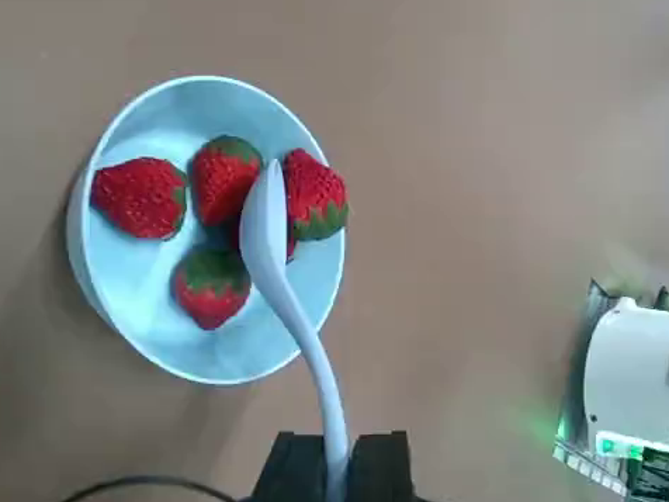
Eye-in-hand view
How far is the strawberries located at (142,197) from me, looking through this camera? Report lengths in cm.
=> About 21.4 cm
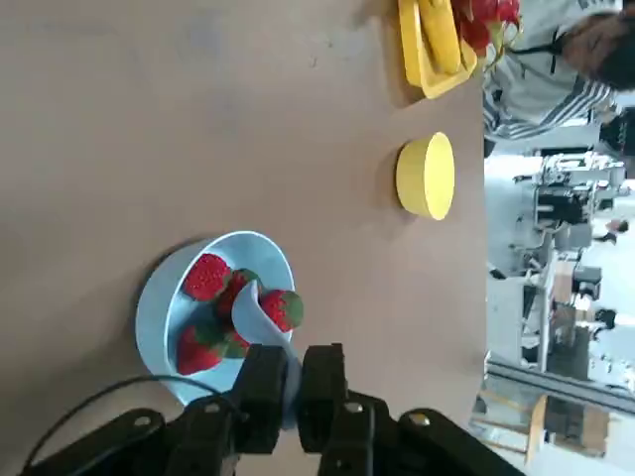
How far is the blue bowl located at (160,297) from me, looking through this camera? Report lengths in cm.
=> About 21.9 cm
